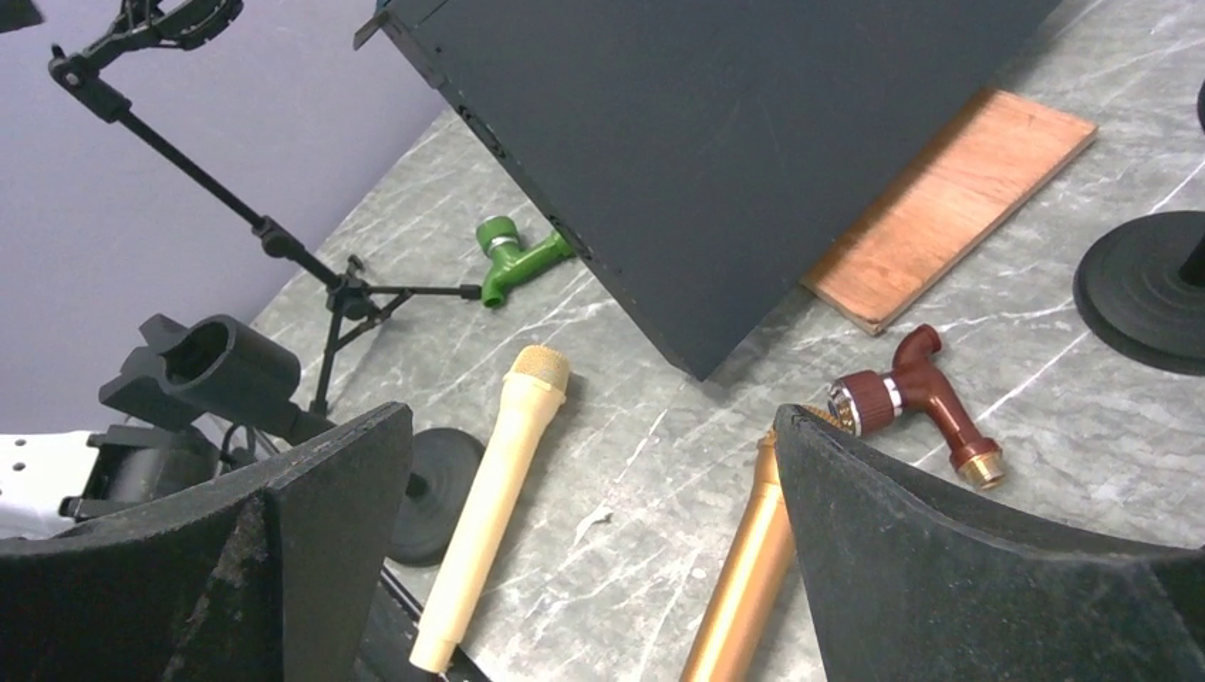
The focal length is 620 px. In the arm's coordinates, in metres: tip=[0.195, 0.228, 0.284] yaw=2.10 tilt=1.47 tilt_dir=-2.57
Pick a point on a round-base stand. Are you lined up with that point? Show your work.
Round-base stand: at (1140, 276)
Spot straight below the gripper: (770, 606)
Offset right in the picture ≈ 0.244 m
Offset up in the picture ≈ 0.169 m
Picture right, in the arm's axes = (cos(yaw), sin(yaw)) = (cos(2.10), sin(2.10)) = (-0.505, 0.863)
Picture up, in the arm's axes = (-sin(yaw), cos(yaw)) = (-0.863, -0.505)
Move = offset right * picture right + offset up * picture up = 0.244 * (-0.505, 0.863) + 0.169 * (-0.863, -0.505) = (-0.269, 0.125) m
New position = tip + move = (0.195, 0.228) + (-0.269, 0.125) = (-0.074, 0.353) m
Length of the move = sqrt((-0.269)^2 + 0.125^2) = 0.297 m
Lined up (within 0.02 m)? 0.297 >= 0.02, so no
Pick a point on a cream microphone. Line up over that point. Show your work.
Cream microphone: at (537, 377)
Spot straight below the gripper: (770, 606)
Offset right in the picture ≈ -0.143 m
Offset up in the picture ≈ 0.163 m
Picture right, in the arm's axes = (cos(yaw), sin(yaw)) = (cos(2.10), sin(2.10)) = (-0.505, 0.863)
Picture up, in the arm's axes = (-sin(yaw), cos(yaw)) = (-0.863, -0.505)
Move = offset right * picture right + offset up * picture up = -0.143 * (-0.505, 0.863) + 0.163 * (-0.863, -0.505) = (-0.068, -0.206) m
New position = tip + move = (0.195, 0.228) + (-0.068, -0.206) = (0.127, 0.022) m
Length of the move = sqrt((-0.068)^2 + (-0.206)^2) = 0.217 m
Already lined up (within 0.02 m)? 0.217 >= 0.02, so no
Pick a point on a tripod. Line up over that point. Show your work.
Tripod: at (85, 85)
Spot straight below the gripper: (770, 606)
Offset right in the picture ≈ -0.337 m
Offset up in the picture ≈ 0.275 m
Picture right, in the arm's axes = (cos(yaw), sin(yaw)) = (cos(2.10), sin(2.10)) = (-0.505, 0.863)
Picture up, in the arm's axes = (-sin(yaw), cos(yaw)) = (-0.863, -0.505)
Move = offset right * picture right + offset up * picture up = -0.337 * (-0.505, 0.863) + 0.275 * (-0.863, -0.505) = (-0.067, -0.430) m
New position = tip + move = (0.195, 0.228) + (-0.067, -0.430) = (0.128, -0.202) m
Length of the move = sqrt((-0.067)^2 + (-0.430)^2) = 0.435 m
Already lined up (within 0.02 m)? 0.435 >= 0.02, so no
